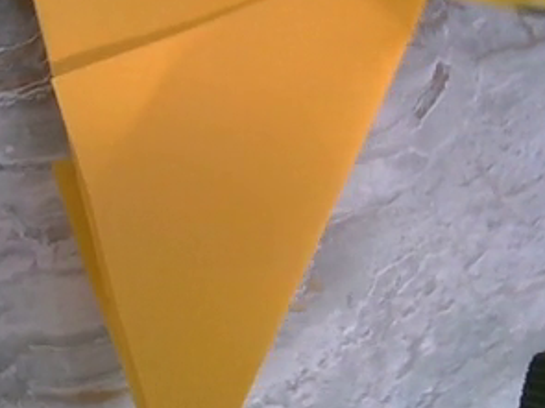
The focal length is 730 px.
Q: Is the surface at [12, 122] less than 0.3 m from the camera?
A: Yep
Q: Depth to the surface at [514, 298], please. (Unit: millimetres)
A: Its depth is about 226 mm.
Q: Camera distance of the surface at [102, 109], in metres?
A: Somewhere near 0.146 m.
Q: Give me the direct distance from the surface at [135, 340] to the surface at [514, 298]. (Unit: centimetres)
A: About 13.3 cm apart.
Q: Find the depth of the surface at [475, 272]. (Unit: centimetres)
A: Approximately 22.3 cm.
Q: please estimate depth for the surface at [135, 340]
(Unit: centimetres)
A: About 13.6 cm from the camera.
